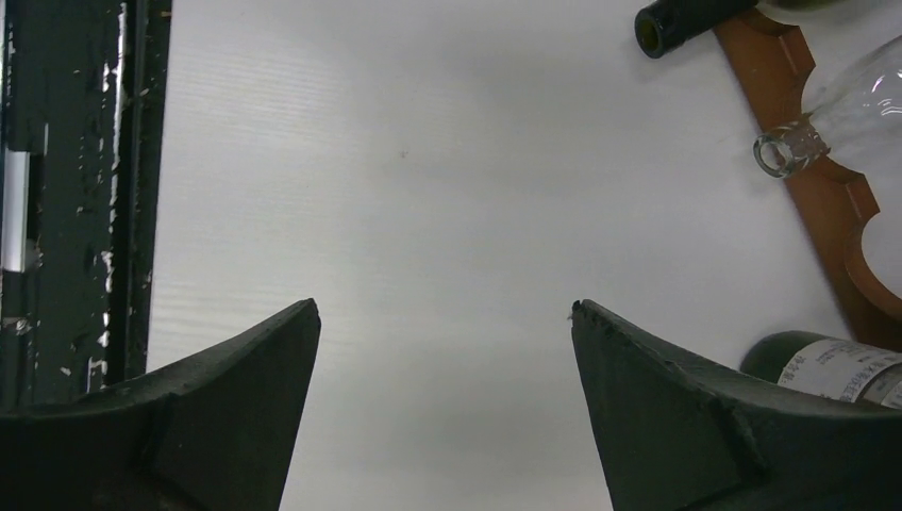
Checking alignment with the wine bottle seen at column 671, row 20: does the arm go left or right?

right

Compute the distance along the gripper's forward axis from the finger tips to the wine bottle seen at column 671, row 20. I need it in mm.

183

